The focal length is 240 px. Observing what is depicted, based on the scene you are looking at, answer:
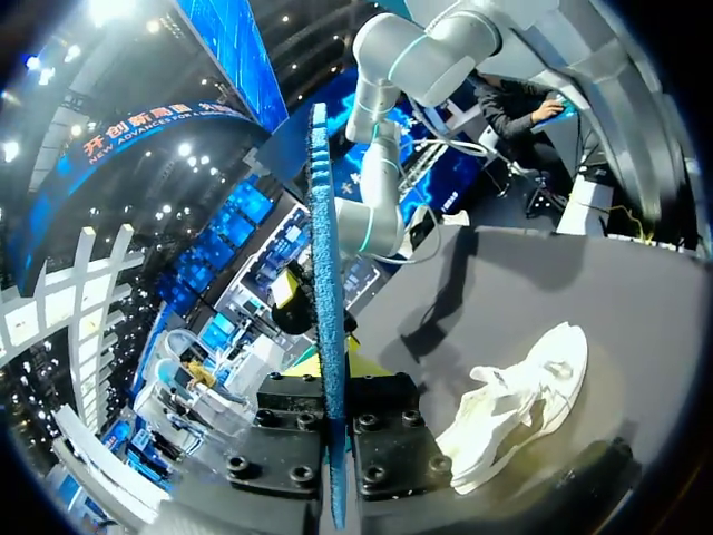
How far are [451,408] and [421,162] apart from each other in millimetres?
2616

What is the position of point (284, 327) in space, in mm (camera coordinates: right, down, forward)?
(-95, 89, 332)

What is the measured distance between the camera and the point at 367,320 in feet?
2.991

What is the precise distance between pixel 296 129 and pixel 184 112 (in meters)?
2.838

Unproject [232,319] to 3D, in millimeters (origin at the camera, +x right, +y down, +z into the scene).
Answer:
(-3285, 1470, 5959)

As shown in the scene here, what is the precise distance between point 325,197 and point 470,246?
0.708m

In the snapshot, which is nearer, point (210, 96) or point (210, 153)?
point (210, 96)

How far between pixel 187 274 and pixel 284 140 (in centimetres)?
562.8

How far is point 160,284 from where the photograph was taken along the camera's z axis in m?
5.603

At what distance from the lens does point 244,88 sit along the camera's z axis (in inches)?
113.84

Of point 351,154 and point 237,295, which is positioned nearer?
point 351,154

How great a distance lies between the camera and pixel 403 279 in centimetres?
91.0

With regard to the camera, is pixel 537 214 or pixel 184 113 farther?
pixel 184 113

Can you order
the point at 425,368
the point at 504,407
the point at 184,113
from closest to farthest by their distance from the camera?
the point at 504,407 → the point at 425,368 → the point at 184,113

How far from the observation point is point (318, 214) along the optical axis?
0.072 m

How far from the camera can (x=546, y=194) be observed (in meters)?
1.327

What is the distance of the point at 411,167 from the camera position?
8.020 feet

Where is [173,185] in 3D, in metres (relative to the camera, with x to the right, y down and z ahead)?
(-4.042, -1.872, 4.076)

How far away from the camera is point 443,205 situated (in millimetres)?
2494

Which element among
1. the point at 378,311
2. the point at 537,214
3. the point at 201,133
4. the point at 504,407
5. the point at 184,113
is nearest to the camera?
the point at 504,407

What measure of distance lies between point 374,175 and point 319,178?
48.7 cm

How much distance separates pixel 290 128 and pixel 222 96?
3080 mm

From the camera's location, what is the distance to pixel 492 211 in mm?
2006
